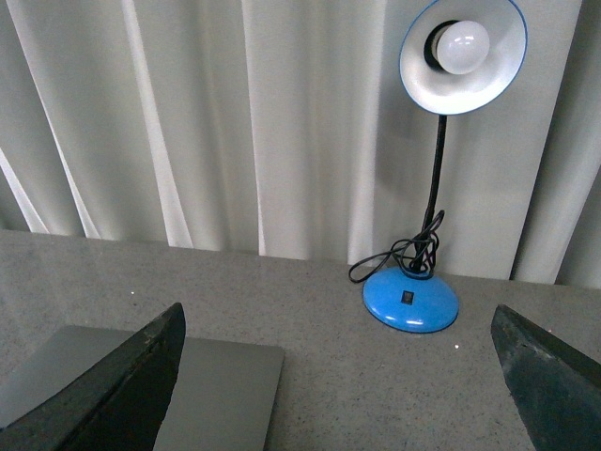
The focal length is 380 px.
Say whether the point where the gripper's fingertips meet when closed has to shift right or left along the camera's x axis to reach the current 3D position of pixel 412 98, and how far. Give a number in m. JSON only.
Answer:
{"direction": "right", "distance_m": 0.109}

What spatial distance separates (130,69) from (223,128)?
157mm

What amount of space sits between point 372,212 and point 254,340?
26.1 cm

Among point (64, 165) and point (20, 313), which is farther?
point (64, 165)

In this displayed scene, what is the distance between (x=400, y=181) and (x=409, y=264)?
129mm

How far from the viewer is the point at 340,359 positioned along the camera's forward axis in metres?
0.47

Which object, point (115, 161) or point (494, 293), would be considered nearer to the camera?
point (494, 293)

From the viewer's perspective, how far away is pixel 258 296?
576 millimetres

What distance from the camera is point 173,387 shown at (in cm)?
8.8

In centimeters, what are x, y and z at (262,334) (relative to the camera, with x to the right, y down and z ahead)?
(-5.2, 14.1, 50.5)

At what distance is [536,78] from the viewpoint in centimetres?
45.6

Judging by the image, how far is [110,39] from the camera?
1.766 feet

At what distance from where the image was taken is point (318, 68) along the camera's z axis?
520mm

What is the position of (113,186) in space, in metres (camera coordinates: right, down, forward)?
(-0.340, -0.079, 0.673)

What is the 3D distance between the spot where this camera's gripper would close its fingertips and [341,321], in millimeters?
442

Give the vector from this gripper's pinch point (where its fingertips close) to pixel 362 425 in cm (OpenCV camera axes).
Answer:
(5.7, 18.3, 29.1)

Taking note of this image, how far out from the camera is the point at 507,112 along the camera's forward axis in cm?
48.3

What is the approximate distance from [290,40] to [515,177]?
36.1 centimetres

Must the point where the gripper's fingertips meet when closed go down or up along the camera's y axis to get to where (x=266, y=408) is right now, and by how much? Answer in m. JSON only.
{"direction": "down", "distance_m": 0.168}

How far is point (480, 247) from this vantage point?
1.940 ft

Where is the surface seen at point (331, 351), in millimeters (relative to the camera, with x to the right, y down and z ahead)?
(40, 156, 478)

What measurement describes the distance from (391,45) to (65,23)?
0.46 meters

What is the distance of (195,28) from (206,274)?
37.0 cm

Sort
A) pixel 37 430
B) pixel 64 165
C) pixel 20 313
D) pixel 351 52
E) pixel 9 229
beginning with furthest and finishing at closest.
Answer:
pixel 9 229
pixel 64 165
pixel 20 313
pixel 351 52
pixel 37 430

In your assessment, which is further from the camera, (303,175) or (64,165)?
(64,165)

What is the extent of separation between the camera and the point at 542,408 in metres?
0.08

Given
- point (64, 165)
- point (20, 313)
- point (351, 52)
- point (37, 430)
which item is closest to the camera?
point (37, 430)
